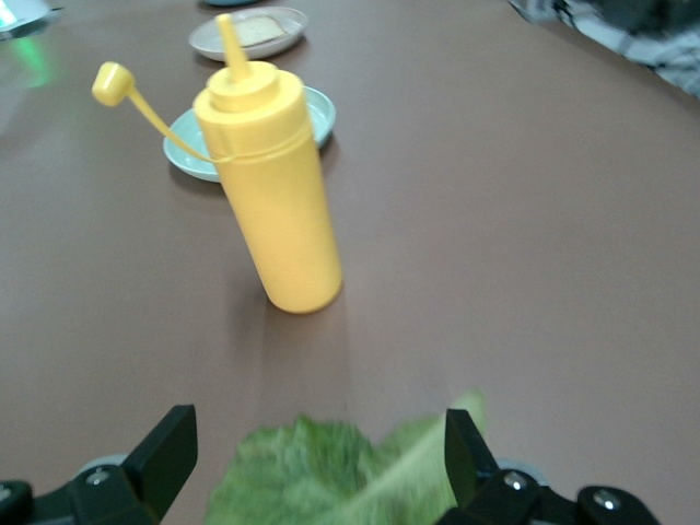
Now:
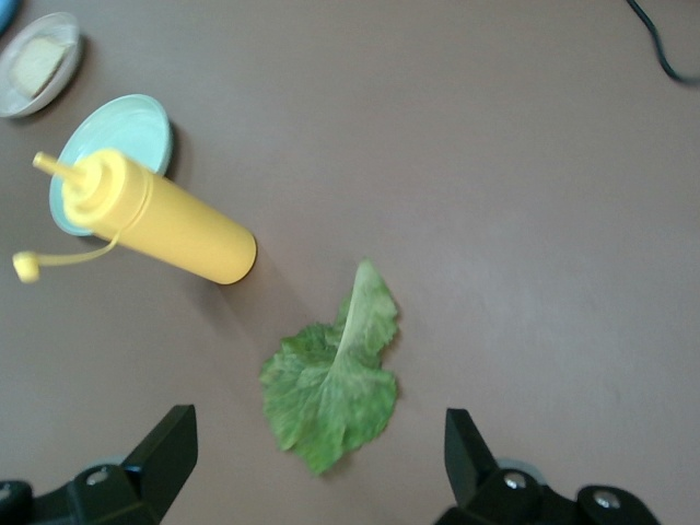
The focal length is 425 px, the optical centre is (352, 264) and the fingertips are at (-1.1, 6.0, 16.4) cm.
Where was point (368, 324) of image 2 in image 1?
[429, 480]
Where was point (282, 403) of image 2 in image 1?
[244, 501]
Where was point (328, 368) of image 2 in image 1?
[338, 501]
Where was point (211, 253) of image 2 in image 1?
[295, 260]
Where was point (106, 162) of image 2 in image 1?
[281, 80]
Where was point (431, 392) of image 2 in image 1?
out of view
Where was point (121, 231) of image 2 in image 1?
[235, 158]
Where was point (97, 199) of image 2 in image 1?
[241, 105]
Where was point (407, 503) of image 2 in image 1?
out of view
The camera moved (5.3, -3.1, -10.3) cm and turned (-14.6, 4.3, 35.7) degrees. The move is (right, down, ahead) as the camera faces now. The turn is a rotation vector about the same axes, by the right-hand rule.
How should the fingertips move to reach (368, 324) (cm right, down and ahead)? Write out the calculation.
Same point in image 1: (429, 480)
Lens distortion: small
With the camera's turn undone = (429, 480) rotated by (14.6, -4.3, -35.7) degrees = (464, 294)
Parallax in x = 464 - 368 = 96 px
Pixels from centre = 464 - 352 = 112 px
Depth = (focal length * move right - pixels from centre * move ahead) / parallax = (425 * 5.3 - 112 * (-10.3)) / 96 = (2252.5 - (-1153.6)) / 96 = 3406.1 / 96 = 35.5 cm
Right of the camera = (x - centre x) * depth / focal length = (368 - 352) * 35.5 / 425 = 1.3 cm
Down from the camera = (y - centre y) * depth / focal length = (324 - 264) * 35.5 / 425 = 5.0 cm
Offset = (right, down, depth) - fingertips = (1.3, 5.0, 35.5) - (-1.1, 6.0, 16.4) = (2.4, -1.0, 19.1) cm
Would the fingertips close on that exact spot? no
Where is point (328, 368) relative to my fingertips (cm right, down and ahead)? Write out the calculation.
Same point in image 1: (338, 501)
Lens distortion: small
With the camera's turn undone = (338, 501) rotated by (14.6, -4.3, -35.7) degrees = (407, 357)
Parallax in x = 407 - 328 = 79 px
Pixels from centre = 407 - 352 = 55 px
Depth = (focal length * move right - pixels from centre * move ahead) / parallax = (425 * 5.3 - 55 * (-10.3)) / 79 = (2252.5 - (-566.5)) / 79 = 2819 / 79 = 35.7 cm
Right of the camera = (x - centre x) * depth / focal length = (328 - 352) * 35.7 / 425 = -2.0 cm
Down from the camera = (y - centre y) * depth / focal length = (368 - 264) * 35.7 / 425 = 8.7 cm
Offset = (right, down, depth) - fingertips = (-2.0, 8.7, 35.7) - (-1.1, 6.0, 16.4) = (-0.9, 2.7, 19.3) cm
Would the fingertips close on that exact spot? no
